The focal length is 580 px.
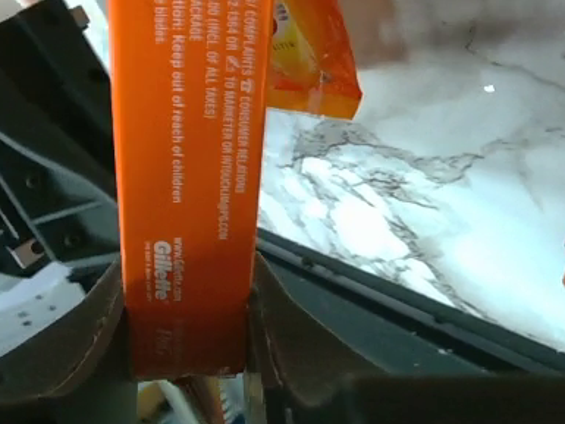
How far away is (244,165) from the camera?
0.318ft

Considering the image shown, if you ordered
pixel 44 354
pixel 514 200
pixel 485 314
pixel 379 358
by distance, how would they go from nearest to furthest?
1. pixel 44 354
2. pixel 514 200
3. pixel 485 314
4. pixel 379 358

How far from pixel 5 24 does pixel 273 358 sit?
0.199m

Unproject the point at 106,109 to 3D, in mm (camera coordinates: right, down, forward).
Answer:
(-69, -40, 218)

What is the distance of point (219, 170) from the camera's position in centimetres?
9.7

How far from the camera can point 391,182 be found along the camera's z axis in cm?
25.8

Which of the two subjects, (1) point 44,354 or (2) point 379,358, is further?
(2) point 379,358

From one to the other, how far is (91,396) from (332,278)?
31.9 centimetres

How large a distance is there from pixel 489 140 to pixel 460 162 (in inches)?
0.77

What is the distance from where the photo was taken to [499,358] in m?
0.274

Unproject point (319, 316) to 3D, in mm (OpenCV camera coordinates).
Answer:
(26, 77, 435)

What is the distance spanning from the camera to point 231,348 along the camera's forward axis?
4.60 inches

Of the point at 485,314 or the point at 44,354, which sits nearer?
the point at 44,354

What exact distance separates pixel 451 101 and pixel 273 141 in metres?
0.146

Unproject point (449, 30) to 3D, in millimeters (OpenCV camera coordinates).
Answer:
(52, -57, 185)

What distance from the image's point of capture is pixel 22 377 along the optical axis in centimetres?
7.0

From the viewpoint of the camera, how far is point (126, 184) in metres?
0.095

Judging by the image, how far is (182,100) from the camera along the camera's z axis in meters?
0.089

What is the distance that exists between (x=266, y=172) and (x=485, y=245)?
0.548ft

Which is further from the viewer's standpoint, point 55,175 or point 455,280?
point 455,280

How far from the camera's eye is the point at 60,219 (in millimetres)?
227

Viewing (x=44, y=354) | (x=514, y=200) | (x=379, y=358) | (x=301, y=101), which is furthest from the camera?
(x=379, y=358)

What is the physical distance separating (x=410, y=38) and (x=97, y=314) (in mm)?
149
